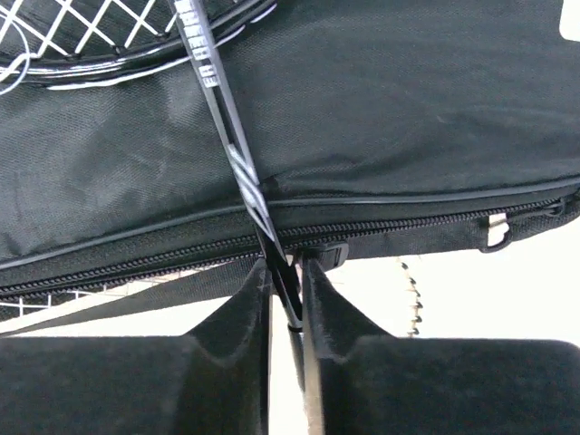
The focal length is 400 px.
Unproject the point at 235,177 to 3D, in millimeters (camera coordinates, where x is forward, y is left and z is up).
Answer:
(133, 18, 14)

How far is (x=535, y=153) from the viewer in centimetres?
14.2

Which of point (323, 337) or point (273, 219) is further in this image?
point (273, 219)

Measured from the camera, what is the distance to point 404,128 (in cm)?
13.3

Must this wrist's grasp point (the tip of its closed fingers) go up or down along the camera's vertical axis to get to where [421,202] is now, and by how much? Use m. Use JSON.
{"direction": "up", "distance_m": 0.023}

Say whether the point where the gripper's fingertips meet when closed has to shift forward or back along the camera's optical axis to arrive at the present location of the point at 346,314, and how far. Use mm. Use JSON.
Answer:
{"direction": "back", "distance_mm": 61}

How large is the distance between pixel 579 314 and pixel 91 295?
27.8 centimetres

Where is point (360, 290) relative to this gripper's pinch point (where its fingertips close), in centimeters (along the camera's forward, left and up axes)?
(3.8, -3.4, -1.7)

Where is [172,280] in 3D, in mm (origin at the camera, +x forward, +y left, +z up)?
(154, 46, -25)

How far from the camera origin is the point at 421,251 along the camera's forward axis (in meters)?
0.174

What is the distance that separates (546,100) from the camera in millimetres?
133

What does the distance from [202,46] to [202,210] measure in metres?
0.054

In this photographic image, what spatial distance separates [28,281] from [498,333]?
9.53 inches

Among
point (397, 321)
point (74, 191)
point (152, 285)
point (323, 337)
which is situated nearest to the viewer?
point (323, 337)

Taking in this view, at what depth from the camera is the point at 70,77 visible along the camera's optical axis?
0.359 ft

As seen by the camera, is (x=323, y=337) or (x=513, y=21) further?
(x=513, y=21)

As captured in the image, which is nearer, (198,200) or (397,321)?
(198,200)

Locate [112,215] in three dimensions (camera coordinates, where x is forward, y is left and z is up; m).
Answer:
(0.133, 0.060, 0.001)

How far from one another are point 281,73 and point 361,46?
0.084 feet

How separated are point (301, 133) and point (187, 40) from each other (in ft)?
0.148

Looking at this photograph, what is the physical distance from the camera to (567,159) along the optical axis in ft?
0.470

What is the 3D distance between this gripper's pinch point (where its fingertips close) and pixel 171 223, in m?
0.045

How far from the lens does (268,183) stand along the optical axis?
0.137 m

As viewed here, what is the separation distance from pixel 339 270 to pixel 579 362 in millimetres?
146

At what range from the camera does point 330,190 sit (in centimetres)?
14.0

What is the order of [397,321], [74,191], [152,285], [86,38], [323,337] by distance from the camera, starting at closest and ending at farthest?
[323,337]
[86,38]
[74,191]
[152,285]
[397,321]

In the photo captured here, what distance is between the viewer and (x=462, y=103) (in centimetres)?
13.1
